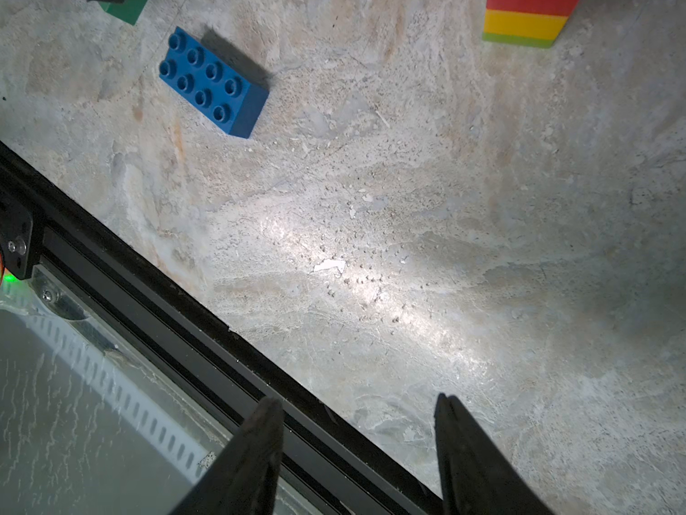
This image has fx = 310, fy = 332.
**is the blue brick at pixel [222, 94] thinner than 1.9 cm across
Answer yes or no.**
No.

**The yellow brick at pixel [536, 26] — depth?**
The estimated depth of the yellow brick at pixel [536, 26] from the camera is 13 cm.

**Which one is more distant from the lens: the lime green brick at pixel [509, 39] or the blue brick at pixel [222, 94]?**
Depth comparison of the lime green brick at pixel [509, 39] and the blue brick at pixel [222, 94]: the farther is the blue brick.

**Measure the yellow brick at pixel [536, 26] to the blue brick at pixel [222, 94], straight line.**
The distance separating the yellow brick at pixel [536, 26] and the blue brick at pixel [222, 94] is roughly 16 cm.

